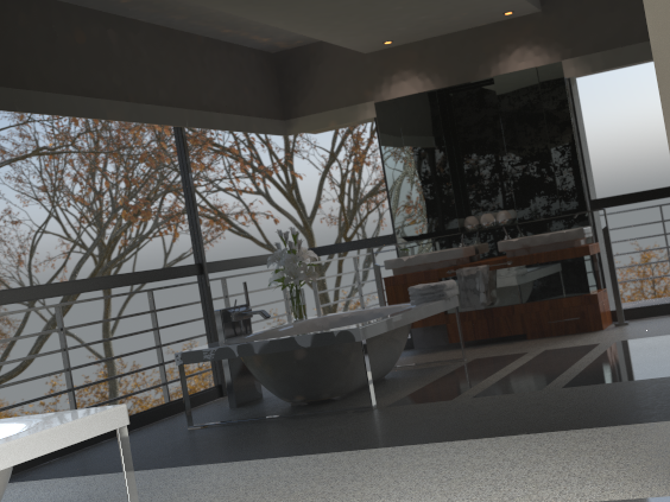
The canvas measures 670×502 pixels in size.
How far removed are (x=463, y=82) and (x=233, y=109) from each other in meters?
1.22

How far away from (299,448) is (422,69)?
6.42 feet

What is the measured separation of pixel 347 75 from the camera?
199 inches

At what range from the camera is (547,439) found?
15.1ft

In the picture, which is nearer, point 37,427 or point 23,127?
point 37,427

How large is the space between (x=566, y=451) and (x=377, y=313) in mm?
1192

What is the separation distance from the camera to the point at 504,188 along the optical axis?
477 centimetres

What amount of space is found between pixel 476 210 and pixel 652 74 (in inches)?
39.1

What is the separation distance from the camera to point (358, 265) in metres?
5.09

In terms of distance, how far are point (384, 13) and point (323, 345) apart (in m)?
1.63

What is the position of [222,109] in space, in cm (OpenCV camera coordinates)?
(-56, -71, 534)

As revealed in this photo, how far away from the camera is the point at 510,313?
479 cm

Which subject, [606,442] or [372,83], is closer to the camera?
[606,442]

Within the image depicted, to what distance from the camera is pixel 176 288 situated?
5.52 meters

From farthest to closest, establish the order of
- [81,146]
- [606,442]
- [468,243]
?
1. [81,146]
2. [468,243]
3. [606,442]

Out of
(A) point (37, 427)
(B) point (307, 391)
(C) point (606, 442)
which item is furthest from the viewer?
(B) point (307, 391)

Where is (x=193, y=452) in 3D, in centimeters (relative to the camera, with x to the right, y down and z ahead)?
(-73, 104, 554)

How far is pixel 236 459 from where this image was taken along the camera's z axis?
5434 millimetres

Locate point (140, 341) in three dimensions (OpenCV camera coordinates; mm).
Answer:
(-1017, 473, 5631)

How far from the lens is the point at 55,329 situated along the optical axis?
231 inches

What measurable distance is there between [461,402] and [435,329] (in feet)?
1.19

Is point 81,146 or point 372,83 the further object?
point 81,146

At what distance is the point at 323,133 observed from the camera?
512 cm
